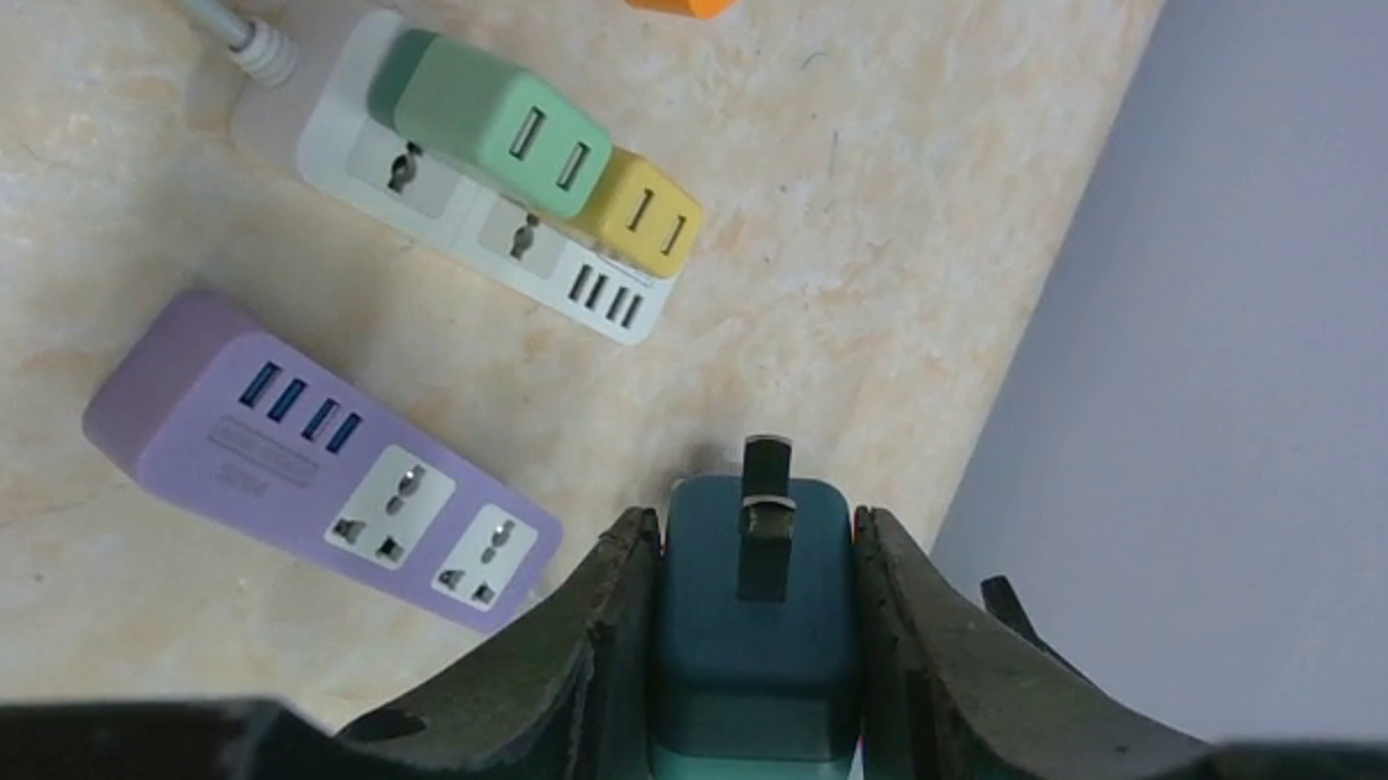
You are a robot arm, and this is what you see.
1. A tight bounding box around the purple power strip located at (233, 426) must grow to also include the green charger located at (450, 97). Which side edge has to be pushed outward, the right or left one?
right
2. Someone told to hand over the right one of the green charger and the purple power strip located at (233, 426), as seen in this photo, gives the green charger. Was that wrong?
no
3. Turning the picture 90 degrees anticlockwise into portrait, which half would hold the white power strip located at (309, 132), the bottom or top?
bottom
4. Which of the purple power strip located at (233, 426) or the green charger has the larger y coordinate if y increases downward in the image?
the purple power strip
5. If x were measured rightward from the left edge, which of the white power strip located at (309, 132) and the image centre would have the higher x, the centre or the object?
the centre
